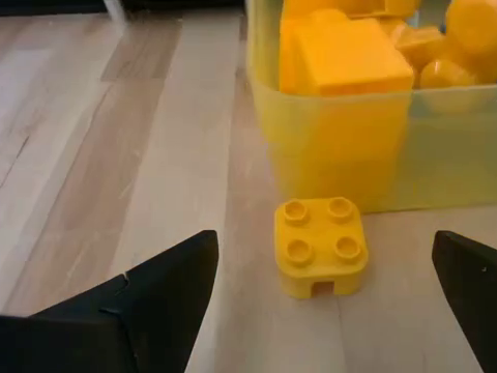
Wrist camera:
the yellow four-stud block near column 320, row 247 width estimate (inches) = 1.2
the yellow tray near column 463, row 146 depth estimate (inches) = 4.7
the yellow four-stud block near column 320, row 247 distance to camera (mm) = 116
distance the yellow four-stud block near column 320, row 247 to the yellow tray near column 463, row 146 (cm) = 6.2
